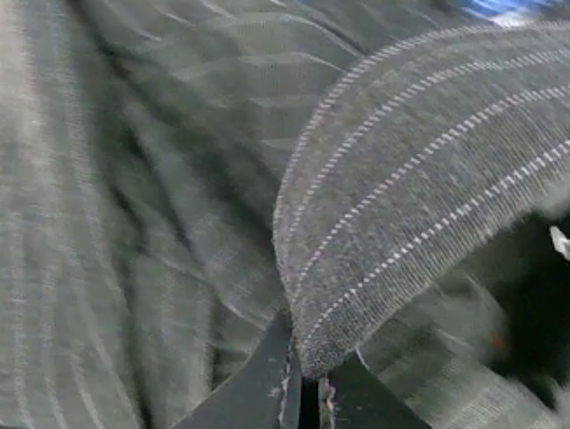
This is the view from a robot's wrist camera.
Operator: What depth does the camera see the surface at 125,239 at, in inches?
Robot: 9.1 inches
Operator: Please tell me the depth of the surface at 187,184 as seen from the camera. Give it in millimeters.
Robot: 239 millimeters
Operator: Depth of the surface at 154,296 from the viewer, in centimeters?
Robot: 23.2 centimeters
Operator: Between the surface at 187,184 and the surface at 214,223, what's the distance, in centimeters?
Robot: 1.7 centimeters
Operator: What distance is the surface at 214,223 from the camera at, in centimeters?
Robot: 23.3 centimeters
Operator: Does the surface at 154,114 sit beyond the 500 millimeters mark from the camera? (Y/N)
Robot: N
